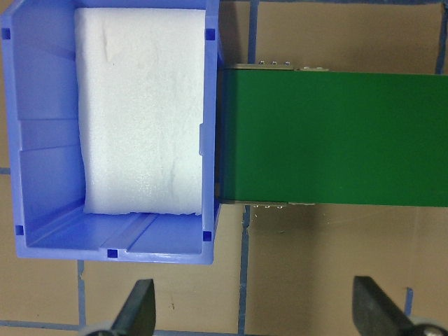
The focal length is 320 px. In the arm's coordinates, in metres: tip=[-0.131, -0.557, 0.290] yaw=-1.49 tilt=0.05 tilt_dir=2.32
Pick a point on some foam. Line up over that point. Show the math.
Foam: at (141, 56)
Spot straight below the gripper: (244, 193)
Error right in the picture: about -0.125 m
Error up in the picture: about 0.162 m
Picture right, in the arm's axes = (cos(yaw), sin(yaw)) = (cos(-1.49), sin(-1.49)) = (0.081, -0.997)
Picture up, in the arm's axes = (-sin(yaw), cos(yaw)) = (0.997, 0.081)
Move = error right * picture right + error up * picture up = -0.125 * (0.081, -0.997) + 0.162 * (0.997, 0.081) = (0.151, 0.138) m
Goal = tip + move = (-0.131, -0.557) + (0.151, 0.138) = (0.020, -0.419) m
Distance to move = sqrt(0.151^2 + 0.138^2) = 0.205 m
Lined up already (within 0.02 m)? 0.205 >= 0.02, so no
